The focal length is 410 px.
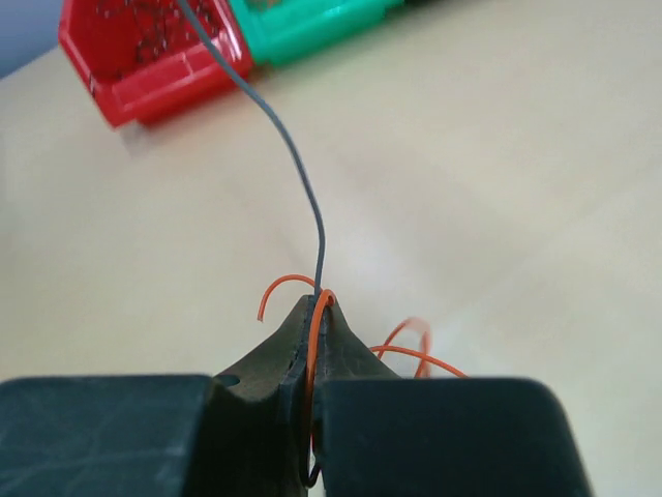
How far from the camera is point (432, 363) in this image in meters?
0.19

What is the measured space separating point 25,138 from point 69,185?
11.1cm

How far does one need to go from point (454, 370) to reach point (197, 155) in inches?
9.32

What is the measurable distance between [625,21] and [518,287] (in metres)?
0.21

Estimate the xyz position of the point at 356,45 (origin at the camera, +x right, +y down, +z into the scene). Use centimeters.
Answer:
(1.9, -16.5, 32.5)

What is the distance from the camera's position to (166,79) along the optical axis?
0.30 metres

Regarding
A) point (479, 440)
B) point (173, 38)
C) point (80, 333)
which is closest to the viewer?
point (479, 440)

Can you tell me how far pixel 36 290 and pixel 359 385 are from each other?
32.6 cm

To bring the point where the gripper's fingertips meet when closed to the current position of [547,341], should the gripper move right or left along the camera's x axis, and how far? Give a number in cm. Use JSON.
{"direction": "right", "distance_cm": 10.2}

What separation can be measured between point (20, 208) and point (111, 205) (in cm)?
9.5

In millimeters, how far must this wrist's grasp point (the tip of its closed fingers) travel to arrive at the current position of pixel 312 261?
88

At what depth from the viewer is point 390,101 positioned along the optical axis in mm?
284

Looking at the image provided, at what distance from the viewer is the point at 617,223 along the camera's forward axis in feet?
0.66

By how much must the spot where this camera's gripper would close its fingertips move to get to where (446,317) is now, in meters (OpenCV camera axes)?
(0.061, 0.013, 0.052)

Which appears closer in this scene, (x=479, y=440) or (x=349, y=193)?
(x=479, y=440)

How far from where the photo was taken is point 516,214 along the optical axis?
21.8 cm

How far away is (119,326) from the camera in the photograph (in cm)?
24.9

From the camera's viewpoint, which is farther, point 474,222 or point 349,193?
point 349,193

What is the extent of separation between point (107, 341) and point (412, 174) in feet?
0.69

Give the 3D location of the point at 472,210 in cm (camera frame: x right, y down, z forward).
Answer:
(7.7, -2.3, 22.6)

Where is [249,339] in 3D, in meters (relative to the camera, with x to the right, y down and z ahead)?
(-0.045, 0.048, 0.222)

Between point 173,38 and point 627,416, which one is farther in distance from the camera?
point 173,38

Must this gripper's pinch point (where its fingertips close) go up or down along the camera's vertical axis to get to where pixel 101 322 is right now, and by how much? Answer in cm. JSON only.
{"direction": "down", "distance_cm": 2.5}

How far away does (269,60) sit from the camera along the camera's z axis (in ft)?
1.01

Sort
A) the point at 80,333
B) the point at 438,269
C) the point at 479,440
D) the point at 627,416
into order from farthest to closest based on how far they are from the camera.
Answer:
the point at 80,333 > the point at 438,269 > the point at 627,416 > the point at 479,440

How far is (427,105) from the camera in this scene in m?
0.27

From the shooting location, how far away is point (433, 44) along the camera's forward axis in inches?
11.88
